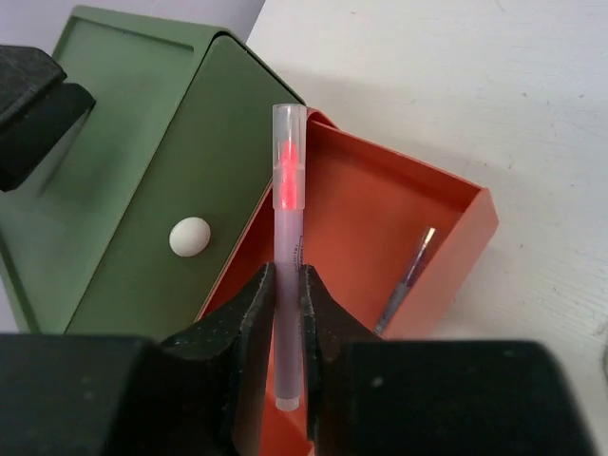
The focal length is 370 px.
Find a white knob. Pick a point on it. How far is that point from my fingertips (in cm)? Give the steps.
Where the fingertips would meet: pixel (288, 275), depth ≈ 14.9 cm
White knob: pixel (191, 235), depth ≈ 19.1 cm
Forward = object depth - fingertip depth = 19.1 - 14.9 = 4.2 cm
Right of the fingertips ≈ -5.2 cm
Down from the fingertips ≈ -1.6 cm
Distance = sqrt(forward^2 + right^2 + down^2) = sqrt(4.2^2 + (-5.2)^2 + (-1.6)^2) = 6.9 cm
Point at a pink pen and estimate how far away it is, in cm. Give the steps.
Pixel: (288, 116)
Edges: (289, 104), (289, 409)
Apparent size = 409 - 104 = 305 px
Real size ≈ 11.7 cm
Depth = focal length * real size / apparent size = 370 * 11.7 / 305 = 14.2 cm
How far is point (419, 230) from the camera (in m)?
0.231
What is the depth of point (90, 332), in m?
0.185
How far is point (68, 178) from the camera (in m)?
0.221
